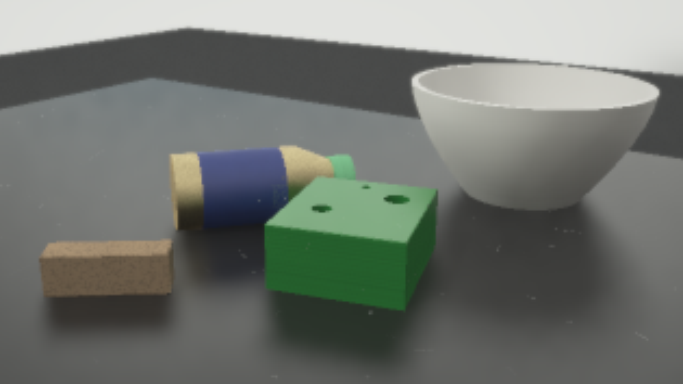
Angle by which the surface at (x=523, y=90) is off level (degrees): 70°
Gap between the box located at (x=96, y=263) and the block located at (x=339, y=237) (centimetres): 4.7 cm
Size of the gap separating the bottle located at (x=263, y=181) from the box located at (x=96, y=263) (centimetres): 4.9 cm
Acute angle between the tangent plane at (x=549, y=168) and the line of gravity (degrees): 30°
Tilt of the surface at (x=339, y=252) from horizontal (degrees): 90°
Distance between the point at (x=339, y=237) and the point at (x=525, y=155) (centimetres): 15.1 cm
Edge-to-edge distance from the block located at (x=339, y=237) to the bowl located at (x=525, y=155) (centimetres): 5.5 cm
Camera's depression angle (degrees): 19°
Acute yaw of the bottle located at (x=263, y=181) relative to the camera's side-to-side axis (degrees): 17°
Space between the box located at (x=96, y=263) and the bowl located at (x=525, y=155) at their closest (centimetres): 18.7 cm
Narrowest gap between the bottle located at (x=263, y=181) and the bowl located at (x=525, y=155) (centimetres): 5.8 cm
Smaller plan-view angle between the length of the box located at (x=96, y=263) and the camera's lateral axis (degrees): 6°
